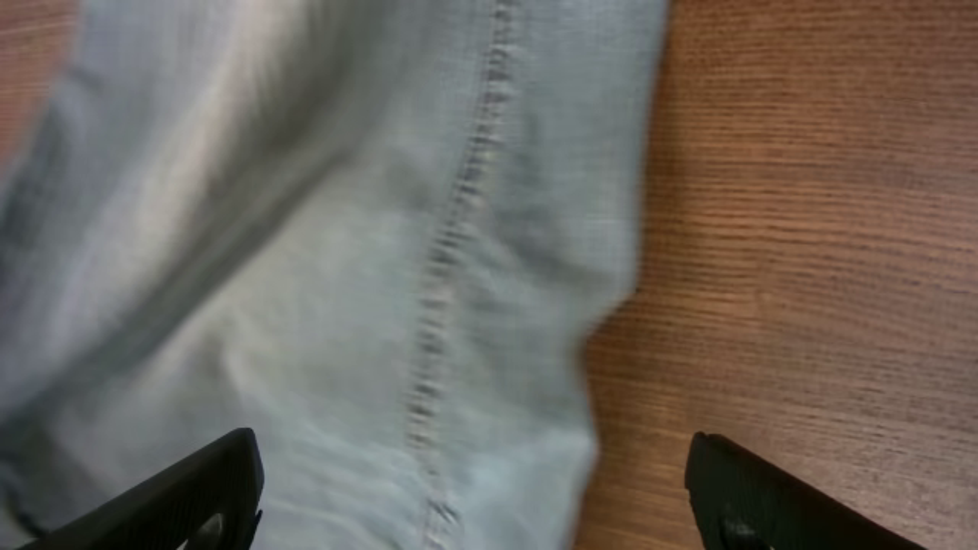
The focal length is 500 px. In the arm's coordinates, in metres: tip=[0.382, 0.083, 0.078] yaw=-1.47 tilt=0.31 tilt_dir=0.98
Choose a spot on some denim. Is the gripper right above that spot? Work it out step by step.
Denim: pixel (321, 200)
Spot straight below the gripper: (544, 315)
Error right in the image ~ -0.088 m
Error up in the image ~ 0.038 m
Image right, in the arm's axes = (cos(yaw), sin(yaw)) = (cos(-1.47), sin(-1.47)) = (0.101, -0.995)
Image up, in the arm's axes = (-sin(yaw), cos(yaw)) = (0.995, 0.101)
Move = error right * image right + error up * image up = -0.088 * (0.101, -0.995) + 0.038 * (0.995, 0.101) = (0.029, 0.091) m
Goal = tip + move = (0.382, 0.083) + (0.029, 0.091) = (0.411, 0.174) m
Length of the move = sqrt(0.029**2 + 0.091**2) = 0.096 m
Lined up (within 0.02 m)? 0.096 >= 0.02, so no
